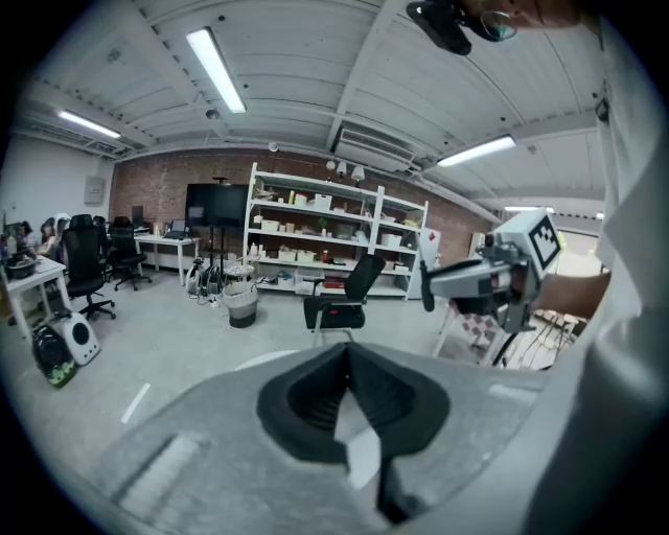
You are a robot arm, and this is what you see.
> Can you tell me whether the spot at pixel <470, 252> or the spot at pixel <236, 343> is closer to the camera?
The spot at pixel <236, 343>, by the look of it.
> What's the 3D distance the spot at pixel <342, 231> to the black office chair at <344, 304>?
The distance is about 5.1 feet.
